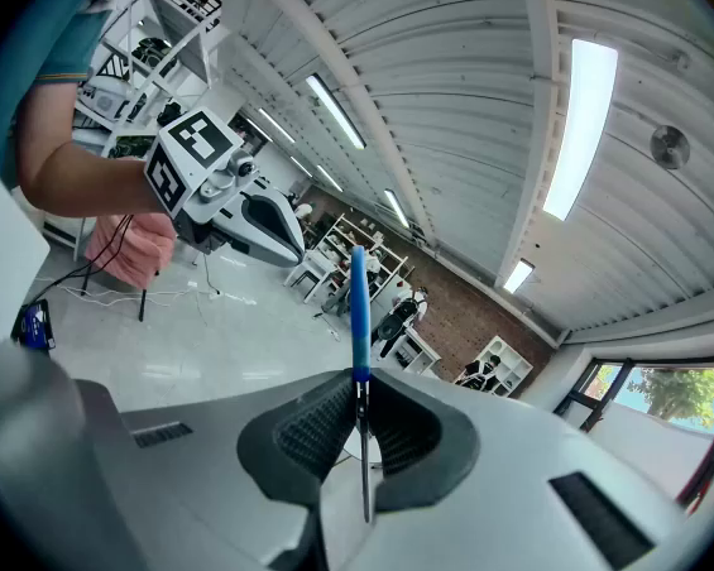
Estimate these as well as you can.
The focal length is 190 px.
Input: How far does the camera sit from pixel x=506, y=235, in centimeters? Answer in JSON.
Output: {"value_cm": 245.5}
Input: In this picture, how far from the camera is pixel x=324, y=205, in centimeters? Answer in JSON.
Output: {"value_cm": 606.1}
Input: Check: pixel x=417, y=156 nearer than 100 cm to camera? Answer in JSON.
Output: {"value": false}
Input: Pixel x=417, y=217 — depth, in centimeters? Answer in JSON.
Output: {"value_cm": 421.8}
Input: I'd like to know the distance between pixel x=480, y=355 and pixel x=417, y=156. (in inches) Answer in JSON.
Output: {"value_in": 166.1}
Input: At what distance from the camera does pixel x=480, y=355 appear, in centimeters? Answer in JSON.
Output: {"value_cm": 375.5}
